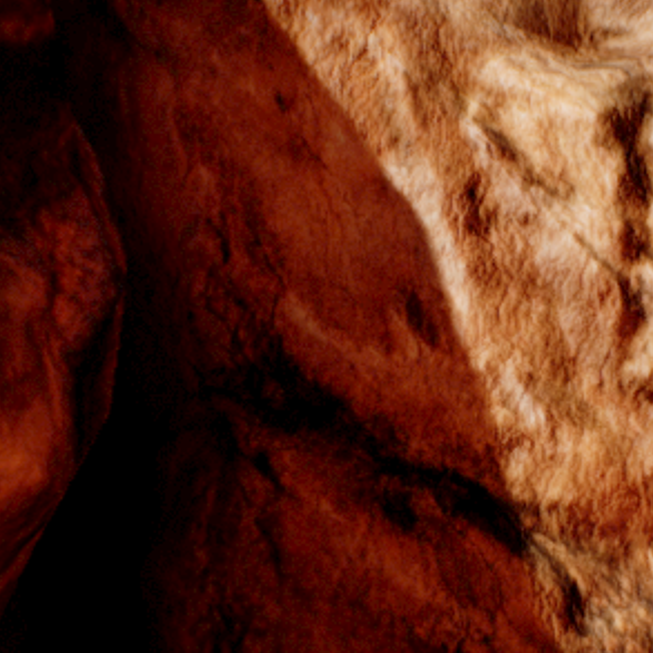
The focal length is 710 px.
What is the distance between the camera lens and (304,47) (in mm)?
5911

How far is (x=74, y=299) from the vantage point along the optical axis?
12.0ft

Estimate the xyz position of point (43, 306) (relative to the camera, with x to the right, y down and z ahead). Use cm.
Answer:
(-121, -7, 345)

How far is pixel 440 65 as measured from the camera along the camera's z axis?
5.98 m

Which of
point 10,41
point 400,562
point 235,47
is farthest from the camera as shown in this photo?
point 235,47

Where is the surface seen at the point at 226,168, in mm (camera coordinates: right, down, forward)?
(-685, -1146, 5626)

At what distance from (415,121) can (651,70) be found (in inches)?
82.8

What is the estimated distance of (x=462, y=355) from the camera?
5.51 meters

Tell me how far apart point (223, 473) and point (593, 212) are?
355 cm

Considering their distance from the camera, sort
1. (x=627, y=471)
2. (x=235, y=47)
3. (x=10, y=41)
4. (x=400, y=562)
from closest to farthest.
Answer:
(x=10, y=41) < (x=400, y=562) < (x=627, y=471) < (x=235, y=47)

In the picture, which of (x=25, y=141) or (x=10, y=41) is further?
(x=25, y=141)

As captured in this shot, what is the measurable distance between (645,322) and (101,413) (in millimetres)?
4099

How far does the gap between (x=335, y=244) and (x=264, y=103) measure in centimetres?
118

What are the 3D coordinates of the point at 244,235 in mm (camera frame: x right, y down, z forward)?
(-562, -656, 5584)

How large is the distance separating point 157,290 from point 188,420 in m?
1.10

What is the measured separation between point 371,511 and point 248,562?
2.92 feet

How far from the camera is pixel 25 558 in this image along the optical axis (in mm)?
3910

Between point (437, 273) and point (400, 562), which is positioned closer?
point (400, 562)

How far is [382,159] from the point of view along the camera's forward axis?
5841 millimetres

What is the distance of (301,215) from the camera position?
5665 millimetres

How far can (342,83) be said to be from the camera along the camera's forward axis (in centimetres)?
585

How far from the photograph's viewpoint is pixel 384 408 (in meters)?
5.43

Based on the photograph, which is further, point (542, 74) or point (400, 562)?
point (542, 74)
